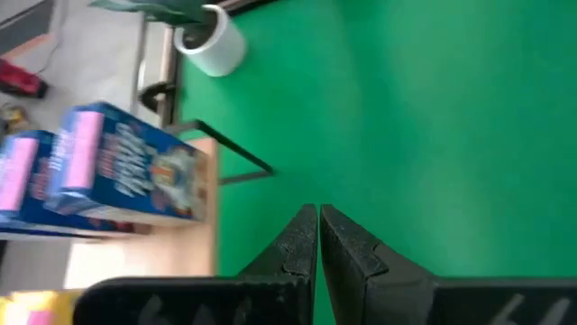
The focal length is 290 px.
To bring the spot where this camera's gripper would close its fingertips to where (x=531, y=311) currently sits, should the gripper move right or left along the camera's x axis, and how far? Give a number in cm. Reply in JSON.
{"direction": "right", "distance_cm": 2.0}

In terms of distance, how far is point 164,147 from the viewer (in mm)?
245

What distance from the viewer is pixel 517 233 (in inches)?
12.31

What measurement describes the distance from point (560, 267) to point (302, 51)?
437 millimetres

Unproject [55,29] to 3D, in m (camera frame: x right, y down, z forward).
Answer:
(-2.137, -1.234, 2.621)

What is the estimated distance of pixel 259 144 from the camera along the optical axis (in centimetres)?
46.8

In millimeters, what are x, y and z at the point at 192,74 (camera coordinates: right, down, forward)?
(-195, -179, 575)

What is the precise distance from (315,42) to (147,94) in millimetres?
333

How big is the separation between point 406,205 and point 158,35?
222.3 centimetres

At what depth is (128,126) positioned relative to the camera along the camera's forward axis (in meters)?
0.216

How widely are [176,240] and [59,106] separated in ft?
8.564

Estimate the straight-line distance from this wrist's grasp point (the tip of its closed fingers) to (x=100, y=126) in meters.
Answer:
0.170

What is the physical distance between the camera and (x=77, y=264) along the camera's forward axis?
332 millimetres

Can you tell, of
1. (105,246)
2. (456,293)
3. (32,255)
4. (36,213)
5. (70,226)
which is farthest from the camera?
(32,255)

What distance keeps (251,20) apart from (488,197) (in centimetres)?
49.2

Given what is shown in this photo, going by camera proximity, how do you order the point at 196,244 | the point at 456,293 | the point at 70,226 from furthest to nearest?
the point at 196,244, the point at 70,226, the point at 456,293

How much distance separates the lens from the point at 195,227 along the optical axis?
290 millimetres

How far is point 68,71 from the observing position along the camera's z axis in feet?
7.662

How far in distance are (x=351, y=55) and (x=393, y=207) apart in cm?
24.4

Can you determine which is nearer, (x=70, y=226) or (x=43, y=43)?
(x=70, y=226)

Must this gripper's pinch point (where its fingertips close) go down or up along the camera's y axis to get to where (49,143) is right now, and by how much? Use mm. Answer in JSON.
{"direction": "up", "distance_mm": 37}

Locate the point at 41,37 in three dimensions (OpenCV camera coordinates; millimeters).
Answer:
(-2301, -1177, 2662)

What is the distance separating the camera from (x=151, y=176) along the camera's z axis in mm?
226

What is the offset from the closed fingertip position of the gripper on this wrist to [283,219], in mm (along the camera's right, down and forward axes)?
(-21, 58, 306)

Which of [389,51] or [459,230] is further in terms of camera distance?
[389,51]

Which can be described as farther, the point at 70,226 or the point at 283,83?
the point at 283,83

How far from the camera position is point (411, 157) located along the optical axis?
377mm
